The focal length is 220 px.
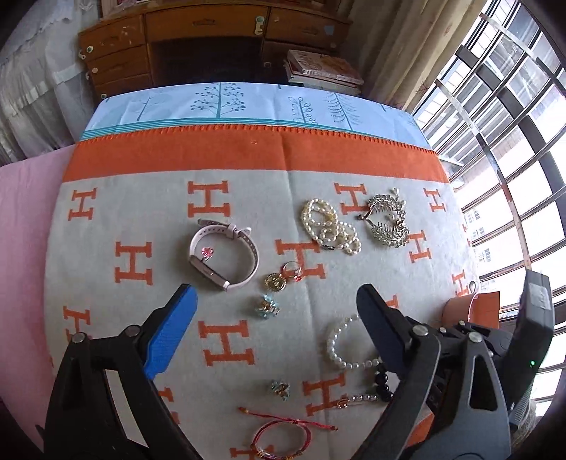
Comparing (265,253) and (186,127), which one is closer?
(265,253)

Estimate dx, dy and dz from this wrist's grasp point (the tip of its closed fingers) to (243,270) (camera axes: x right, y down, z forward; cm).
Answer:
(-3.3, 1.2, 7.6)

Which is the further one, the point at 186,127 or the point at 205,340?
the point at 186,127

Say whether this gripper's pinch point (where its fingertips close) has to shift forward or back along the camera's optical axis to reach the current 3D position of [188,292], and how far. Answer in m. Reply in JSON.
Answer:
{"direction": "back", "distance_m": 0.029}

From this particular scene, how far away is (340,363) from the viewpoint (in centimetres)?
18.5

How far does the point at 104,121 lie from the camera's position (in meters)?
0.245

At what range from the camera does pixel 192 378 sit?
0.155m

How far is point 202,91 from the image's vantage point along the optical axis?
30.0 centimetres

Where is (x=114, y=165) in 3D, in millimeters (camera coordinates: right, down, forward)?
(-214, -75, 220)

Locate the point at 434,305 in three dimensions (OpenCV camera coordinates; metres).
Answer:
(0.219, 0.117, 0.229)

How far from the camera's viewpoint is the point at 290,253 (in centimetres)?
22.2

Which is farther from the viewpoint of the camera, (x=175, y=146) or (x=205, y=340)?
(x=175, y=146)

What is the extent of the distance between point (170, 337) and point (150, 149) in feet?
0.814

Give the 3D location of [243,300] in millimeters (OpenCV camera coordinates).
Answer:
(-32, 74, 195)

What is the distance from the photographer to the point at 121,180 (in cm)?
21.5

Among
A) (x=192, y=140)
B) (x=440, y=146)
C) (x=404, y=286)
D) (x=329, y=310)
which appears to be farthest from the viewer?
(x=440, y=146)

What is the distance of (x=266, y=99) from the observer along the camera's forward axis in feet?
1.029

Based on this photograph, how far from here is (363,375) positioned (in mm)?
181

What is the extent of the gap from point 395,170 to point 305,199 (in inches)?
6.83

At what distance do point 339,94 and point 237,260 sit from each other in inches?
14.36

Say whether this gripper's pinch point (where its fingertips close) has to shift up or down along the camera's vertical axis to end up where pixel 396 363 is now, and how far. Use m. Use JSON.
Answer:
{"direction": "down", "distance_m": 0.023}

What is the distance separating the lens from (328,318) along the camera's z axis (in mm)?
202

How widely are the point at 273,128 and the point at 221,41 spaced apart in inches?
30.58

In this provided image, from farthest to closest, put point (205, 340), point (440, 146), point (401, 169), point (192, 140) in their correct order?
point (440, 146), point (401, 169), point (192, 140), point (205, 340)

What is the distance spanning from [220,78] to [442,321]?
1.177 m

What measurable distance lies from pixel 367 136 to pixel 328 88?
447mm

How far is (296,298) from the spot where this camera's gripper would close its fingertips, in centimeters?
8.7
